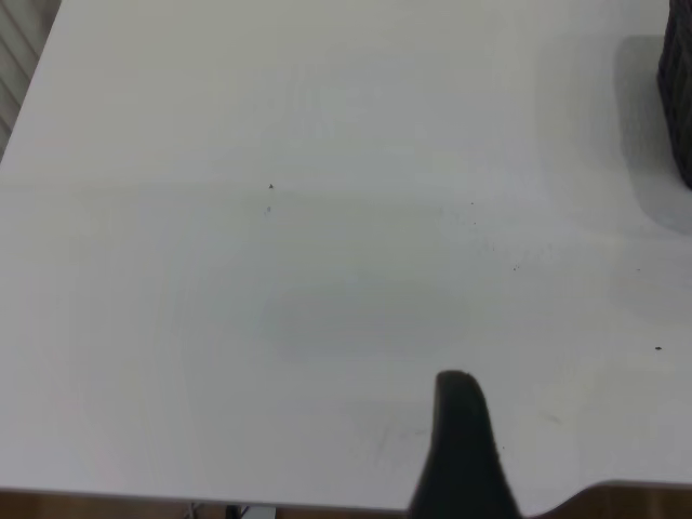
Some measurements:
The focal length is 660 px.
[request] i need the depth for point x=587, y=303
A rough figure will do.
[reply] Approximately 46 centimeters
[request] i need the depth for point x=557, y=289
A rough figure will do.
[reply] Approximately 47 centimeters
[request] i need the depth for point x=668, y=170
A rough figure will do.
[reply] Approximately 52 centimeters
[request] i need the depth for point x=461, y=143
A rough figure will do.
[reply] Approximately 53 centimeters
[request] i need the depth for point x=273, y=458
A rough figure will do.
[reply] Approximately 41 centimeters
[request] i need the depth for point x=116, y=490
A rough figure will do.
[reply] Approximately 41 centimeters
